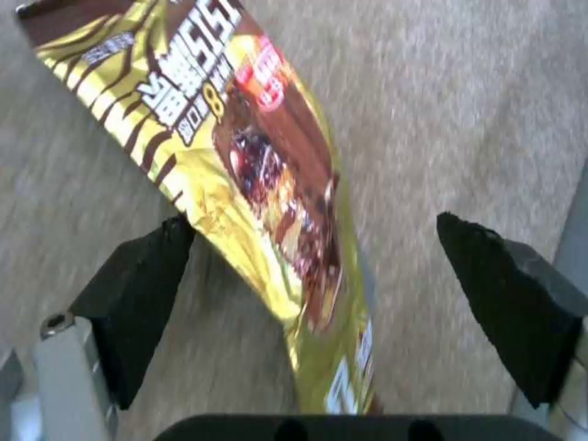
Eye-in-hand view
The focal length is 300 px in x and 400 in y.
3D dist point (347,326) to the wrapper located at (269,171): 3 in
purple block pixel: No purple block visible
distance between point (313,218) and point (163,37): 3 in
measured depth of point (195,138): 5 in
